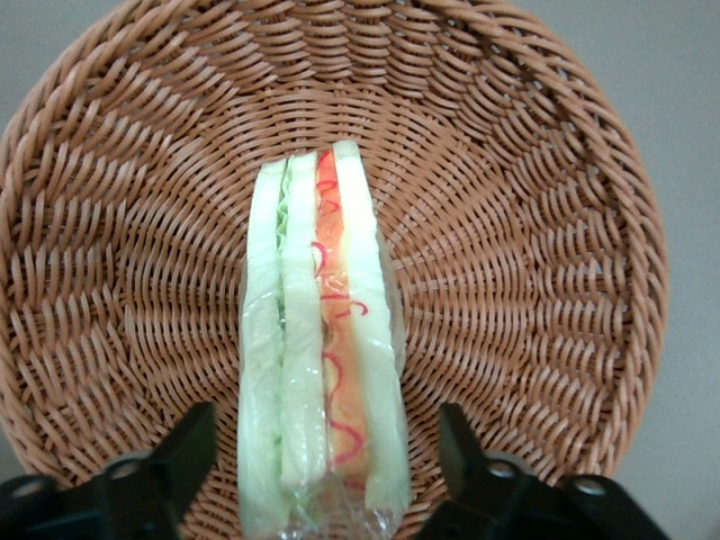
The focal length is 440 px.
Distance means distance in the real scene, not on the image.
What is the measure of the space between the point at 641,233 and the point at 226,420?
214 millimetres

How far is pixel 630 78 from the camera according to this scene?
0.743ft

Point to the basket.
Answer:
[540, 259]

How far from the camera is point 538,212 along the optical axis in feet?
0.70

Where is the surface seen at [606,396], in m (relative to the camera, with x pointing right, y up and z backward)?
(0.108, -0.054, -0.193)

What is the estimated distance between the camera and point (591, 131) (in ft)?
0.56

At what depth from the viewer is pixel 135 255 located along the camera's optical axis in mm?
219

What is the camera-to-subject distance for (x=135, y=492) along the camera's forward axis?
0.10 meters

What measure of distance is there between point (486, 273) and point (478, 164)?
0.06m

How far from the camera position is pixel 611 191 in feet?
0.59

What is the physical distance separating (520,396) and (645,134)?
0.505 feet

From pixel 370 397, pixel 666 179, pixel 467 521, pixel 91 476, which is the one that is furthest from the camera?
pixel 666 179

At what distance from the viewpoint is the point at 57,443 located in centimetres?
19.4

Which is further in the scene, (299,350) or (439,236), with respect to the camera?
(439,236)

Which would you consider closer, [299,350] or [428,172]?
[299,350]

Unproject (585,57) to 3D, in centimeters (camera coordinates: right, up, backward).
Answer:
(11.5, 11.3, -22.4)

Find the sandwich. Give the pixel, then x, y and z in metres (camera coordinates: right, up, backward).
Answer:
(321, 350), at (-0.013, -0.022, -0.130)

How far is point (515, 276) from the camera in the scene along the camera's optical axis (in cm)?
22.1

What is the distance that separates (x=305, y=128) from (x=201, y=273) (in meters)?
0.09
